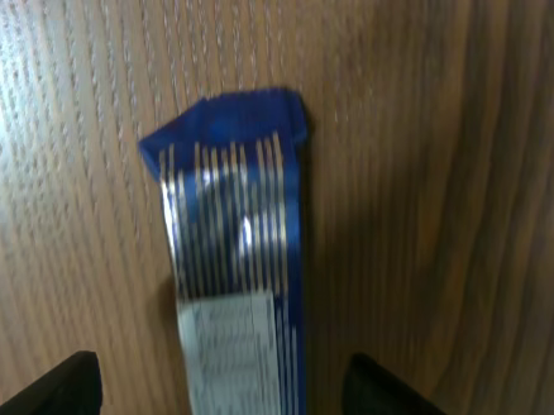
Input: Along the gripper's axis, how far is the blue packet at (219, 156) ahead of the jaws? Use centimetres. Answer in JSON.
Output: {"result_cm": 2.1}
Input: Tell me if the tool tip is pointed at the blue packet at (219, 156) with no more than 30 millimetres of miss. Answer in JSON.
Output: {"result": false}
